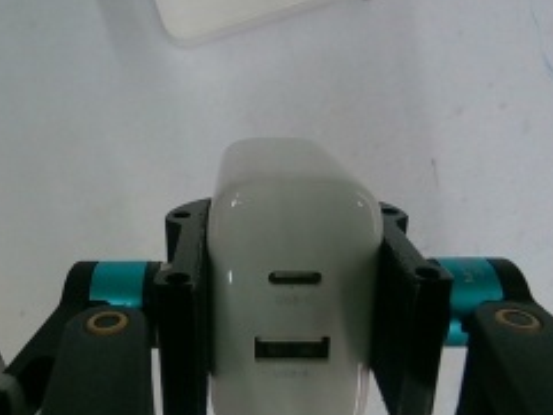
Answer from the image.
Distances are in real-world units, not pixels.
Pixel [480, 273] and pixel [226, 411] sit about 2 in from each other.
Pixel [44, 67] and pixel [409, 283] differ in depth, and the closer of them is pixel [409, 283].
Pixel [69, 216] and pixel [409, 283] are 8 in apart.
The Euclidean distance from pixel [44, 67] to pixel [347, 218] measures 7 in.
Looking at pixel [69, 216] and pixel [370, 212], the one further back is pixel [69, 216].
